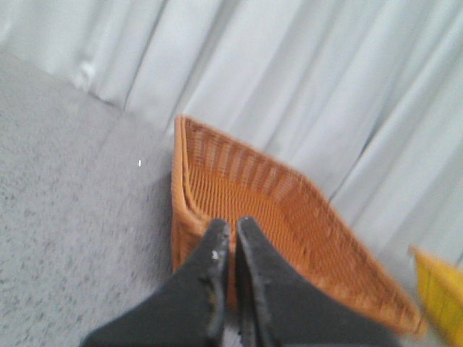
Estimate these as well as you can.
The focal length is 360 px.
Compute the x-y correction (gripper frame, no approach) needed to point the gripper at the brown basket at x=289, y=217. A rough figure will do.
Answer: It's 9cm to the right and 19cm down in the gripper's frame.
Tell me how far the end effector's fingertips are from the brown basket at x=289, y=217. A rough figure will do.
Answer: The gap is 42cm.
